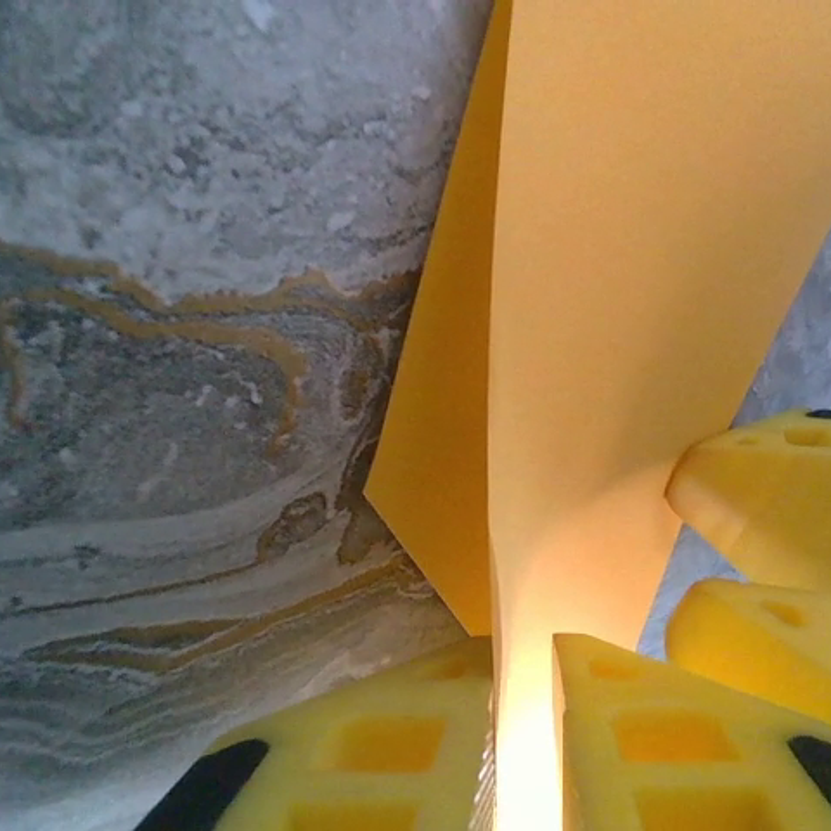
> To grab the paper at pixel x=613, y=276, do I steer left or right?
Right
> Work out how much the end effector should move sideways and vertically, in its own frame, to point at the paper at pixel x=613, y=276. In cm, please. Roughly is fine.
Right 1 cm, up 5 cm
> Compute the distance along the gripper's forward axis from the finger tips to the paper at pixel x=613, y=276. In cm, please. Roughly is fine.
3 cm
